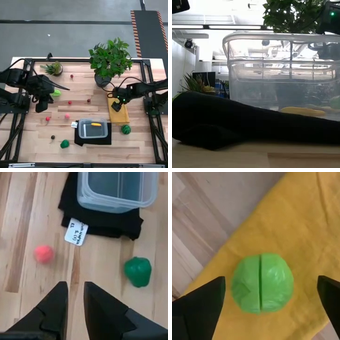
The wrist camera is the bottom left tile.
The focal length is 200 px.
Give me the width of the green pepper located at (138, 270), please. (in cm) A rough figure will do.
5
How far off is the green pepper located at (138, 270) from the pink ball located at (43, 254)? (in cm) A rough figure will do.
17
